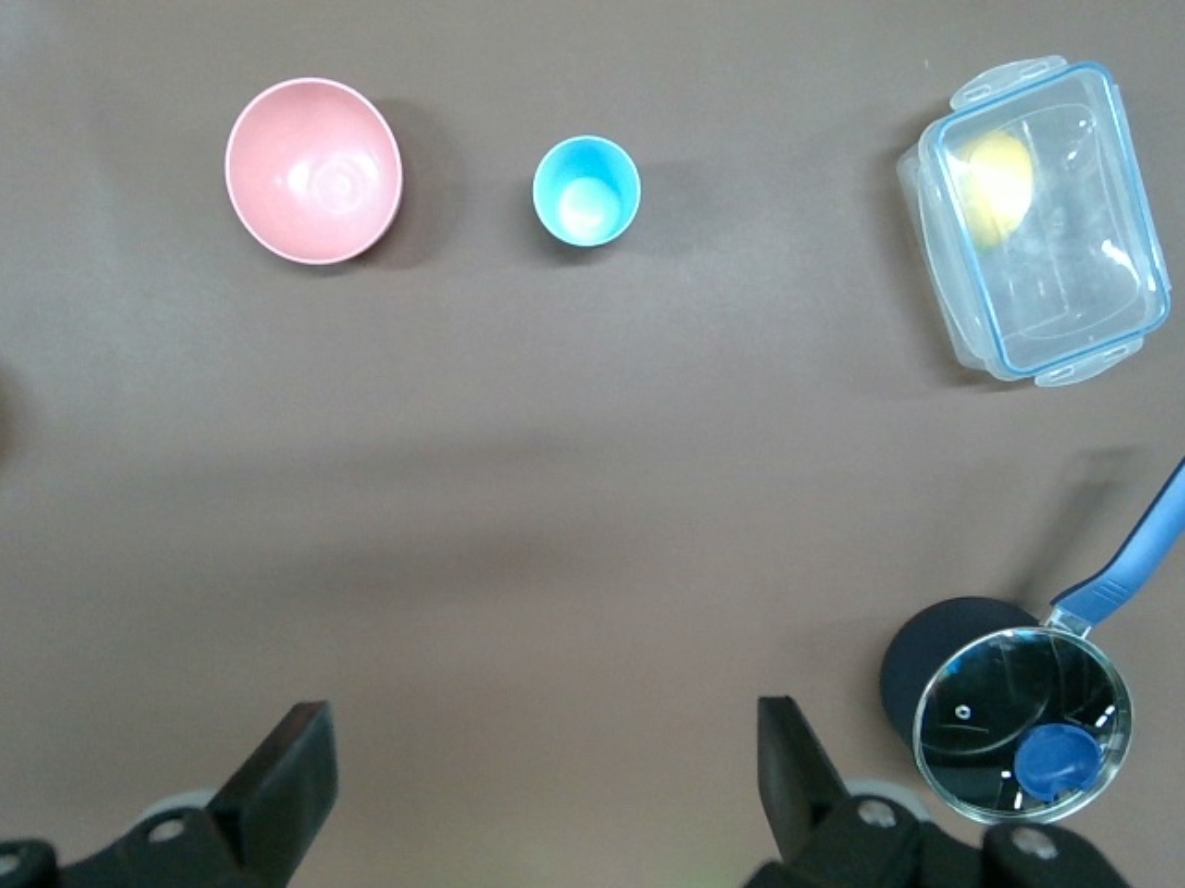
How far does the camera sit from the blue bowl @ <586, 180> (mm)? 579 mm or so.
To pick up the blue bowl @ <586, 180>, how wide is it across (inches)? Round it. Roughly 3 in.
